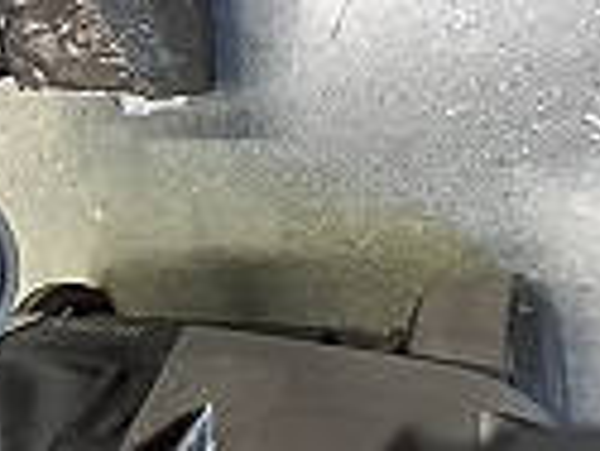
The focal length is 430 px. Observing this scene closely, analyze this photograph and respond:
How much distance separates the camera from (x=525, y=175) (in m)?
0.31

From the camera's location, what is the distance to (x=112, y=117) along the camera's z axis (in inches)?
21.99

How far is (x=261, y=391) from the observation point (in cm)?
21.9

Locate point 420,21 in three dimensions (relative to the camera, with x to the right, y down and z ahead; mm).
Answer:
(91, -155, 331)

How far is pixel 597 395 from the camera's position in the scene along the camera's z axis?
0.32 meters

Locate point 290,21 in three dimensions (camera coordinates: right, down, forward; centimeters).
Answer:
(-0.9, -18.4, 38.9)

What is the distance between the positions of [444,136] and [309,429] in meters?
0.24

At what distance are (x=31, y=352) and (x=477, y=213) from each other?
1.238ft

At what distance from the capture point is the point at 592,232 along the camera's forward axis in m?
0.30

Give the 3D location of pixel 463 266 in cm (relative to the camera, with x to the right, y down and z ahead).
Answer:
(13.0, 3.3, 35.0)

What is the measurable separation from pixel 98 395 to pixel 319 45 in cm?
32.0

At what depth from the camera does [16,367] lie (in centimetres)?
35.9

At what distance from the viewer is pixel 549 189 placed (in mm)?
307

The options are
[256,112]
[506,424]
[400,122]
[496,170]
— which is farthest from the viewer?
[256,112]

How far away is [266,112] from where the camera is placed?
423 millimetres

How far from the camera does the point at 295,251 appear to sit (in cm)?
43.9

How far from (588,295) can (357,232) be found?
0.582ft

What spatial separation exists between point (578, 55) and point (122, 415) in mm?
355

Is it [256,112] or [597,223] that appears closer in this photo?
[597,223]

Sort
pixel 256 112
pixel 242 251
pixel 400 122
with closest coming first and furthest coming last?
pixel 400 122
pixel 256 112
pixel 242 251

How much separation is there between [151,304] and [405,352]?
1.422ft

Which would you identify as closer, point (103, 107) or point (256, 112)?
point (256, 112)

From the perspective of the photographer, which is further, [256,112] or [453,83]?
[256,112]
